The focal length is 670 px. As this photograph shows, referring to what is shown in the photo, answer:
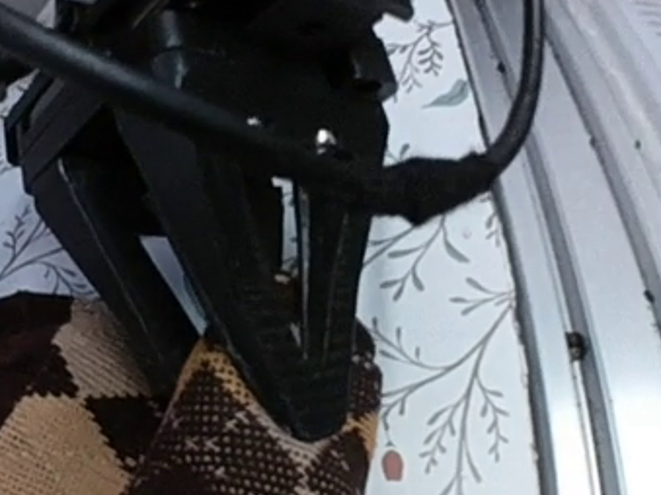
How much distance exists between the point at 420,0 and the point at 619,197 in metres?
0.15

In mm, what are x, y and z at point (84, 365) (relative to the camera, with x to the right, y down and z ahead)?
(-60, 29, 153)

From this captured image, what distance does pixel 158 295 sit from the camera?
15.0 centimetres

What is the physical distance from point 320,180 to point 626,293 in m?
0.14

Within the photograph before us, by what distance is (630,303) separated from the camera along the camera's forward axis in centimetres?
19.0

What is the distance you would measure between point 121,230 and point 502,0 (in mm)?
249

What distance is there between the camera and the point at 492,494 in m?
0.15

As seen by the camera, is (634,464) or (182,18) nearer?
(182,18)

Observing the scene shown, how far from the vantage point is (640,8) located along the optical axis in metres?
0.31

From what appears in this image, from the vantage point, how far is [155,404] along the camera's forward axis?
15.6cm

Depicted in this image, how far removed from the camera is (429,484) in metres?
0.16

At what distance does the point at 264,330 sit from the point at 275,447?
0.02 metres

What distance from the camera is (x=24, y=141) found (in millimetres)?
156

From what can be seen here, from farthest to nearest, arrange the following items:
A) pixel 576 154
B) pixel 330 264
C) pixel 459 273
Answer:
pixel 576 154
pixel 459 273
pixel 330 264

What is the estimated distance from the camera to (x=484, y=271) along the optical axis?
0.658 ft

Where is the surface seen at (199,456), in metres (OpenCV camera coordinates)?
(-0.023, 0.039, 0.116)

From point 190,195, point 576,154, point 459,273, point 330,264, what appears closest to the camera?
point 190,195

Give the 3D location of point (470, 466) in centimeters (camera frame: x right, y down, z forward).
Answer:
(3.6, 5.4, 15.8)

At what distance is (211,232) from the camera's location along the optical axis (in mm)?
122

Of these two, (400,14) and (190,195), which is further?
(400,14)

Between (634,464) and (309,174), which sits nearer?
(309,174)

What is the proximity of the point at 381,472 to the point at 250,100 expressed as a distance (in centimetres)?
9.4

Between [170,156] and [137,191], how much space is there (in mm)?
36
